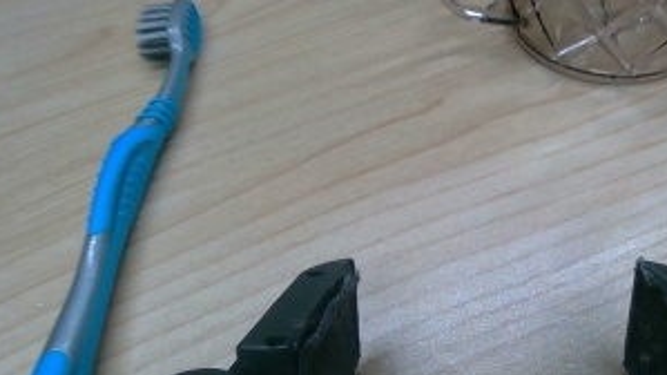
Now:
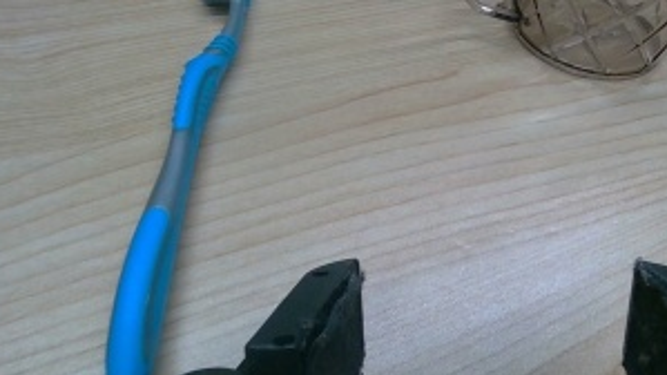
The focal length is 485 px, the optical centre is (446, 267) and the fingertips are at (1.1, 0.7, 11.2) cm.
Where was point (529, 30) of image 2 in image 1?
[530, 32]
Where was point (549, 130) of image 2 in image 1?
[561, 166]
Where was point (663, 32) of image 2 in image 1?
out of view
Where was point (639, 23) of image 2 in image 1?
out of view
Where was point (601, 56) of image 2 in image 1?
[623, 56]
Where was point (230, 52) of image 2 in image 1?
[167, 119]
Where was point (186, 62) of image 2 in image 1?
[113, 139]
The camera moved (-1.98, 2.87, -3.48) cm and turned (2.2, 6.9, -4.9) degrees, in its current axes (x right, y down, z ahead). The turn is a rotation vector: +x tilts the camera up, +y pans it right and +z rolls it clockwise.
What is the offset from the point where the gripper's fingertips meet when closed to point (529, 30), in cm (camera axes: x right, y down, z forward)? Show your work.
Same point in image 1: (530, 32)
Lens distortion: small
Corrected for the turn = (530, 32) rotated by (-2.2, -6.9, 4.9) degrees = (488, 63)
Parallax in x = 488 - 529 = -41 px
Pixels from centre = 488 - 446 = 42 px
Depth = (focal length * move right - pixels from centre * move ahead) / parallax = (485 * (-1.98) - 42 * (-3.48)) / (-41) = (-960.3 - (-146.16)) / (-41) = -814.14 / (-41) = 19.9 cm
Right of the camera = (x - centre x) * depth / focal length = (529 - 446) * 19.9 / 485 = 3.4 cm
Down from the camera = (y - centre y) * depth / focal length = (30 - 267) * 19.9 / 485 = -9.7 cm
From the fingertips = (right, down, depth) - fingertips = (3.4, -9.7, 19.9) - (1.1, 0.7, 11.2) = (2.3, -10.4, 8.7) cm
Between the fingers? no
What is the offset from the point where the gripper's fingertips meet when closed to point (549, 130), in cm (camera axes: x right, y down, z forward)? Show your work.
Same point in image 1: (561, 166)
Lens distortion: small
Corrected for the turn = (561, 166) rotated by (-2.2, -6.9, 4.9) degrees = (507, 195)
Parallax in y = 195 - 130 = 65 px
Pixels from centre = 195 - 267 = -72 px
Depth = (focal length * move down - pixels from centre * move ahead) / parallax = (485 * 2.87 - (-72) * (-3.48)) / 65 = (1391.95 - 250.56) / 65 = 1141.39 / 65 = 17.6 cm
Right of the camera = (x - centre x) * depth / focal length = (549 - 446) * 17.6 / 485 = 3.7 cm
Down from the camera = (y - centre y) * depth / focal length = (130 - 267) * 17.6 / 485 = -5.0 cm
From the fingertips = (right, down, depth) - fingertips = (3.7, -5.0, 17.6) - (1.1, 0.7, 11.2) = (2.6, -5.7, 6.4) cm
Between the fingers? no
